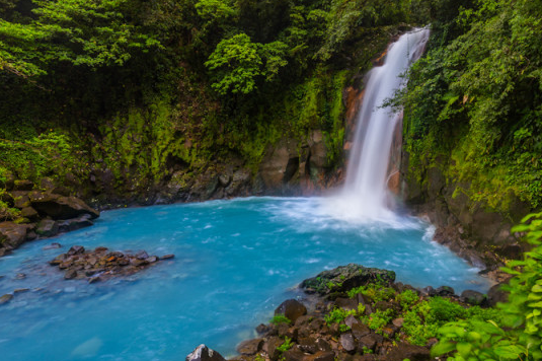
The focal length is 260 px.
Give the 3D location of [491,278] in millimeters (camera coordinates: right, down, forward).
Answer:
(4563, 2009, 5177)

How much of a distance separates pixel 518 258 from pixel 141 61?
53.6ft

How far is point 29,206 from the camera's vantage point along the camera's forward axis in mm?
9287

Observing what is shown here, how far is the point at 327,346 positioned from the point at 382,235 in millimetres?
5272

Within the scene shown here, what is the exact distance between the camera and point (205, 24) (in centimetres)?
1321

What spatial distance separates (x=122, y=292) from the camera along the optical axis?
5730 mm

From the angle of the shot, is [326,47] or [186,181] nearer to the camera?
[326,47]

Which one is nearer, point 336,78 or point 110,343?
point 110,343

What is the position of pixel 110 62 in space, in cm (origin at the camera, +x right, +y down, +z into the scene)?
(-762, -566, 1267)

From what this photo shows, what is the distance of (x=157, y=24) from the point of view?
1320cm

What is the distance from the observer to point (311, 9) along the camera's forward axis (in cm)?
1246

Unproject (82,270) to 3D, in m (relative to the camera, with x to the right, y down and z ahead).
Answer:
(-4.59, 2.18, 6.57)

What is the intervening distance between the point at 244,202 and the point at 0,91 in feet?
38.1

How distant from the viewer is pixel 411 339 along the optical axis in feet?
11.4

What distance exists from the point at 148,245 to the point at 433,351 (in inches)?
327

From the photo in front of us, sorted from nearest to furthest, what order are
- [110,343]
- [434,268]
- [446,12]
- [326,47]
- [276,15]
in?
[110,343], [434,268], [446,12], [326,47], [276,15]

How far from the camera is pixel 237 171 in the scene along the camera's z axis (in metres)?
14.0

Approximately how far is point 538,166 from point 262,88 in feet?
37.4

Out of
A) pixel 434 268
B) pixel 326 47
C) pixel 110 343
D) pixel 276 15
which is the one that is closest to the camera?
pixel 110 343

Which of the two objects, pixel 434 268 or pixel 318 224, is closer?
pixel 434 268

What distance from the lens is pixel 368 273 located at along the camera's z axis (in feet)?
16.6

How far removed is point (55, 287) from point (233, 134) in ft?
32.4

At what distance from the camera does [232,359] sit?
3679 millimetres
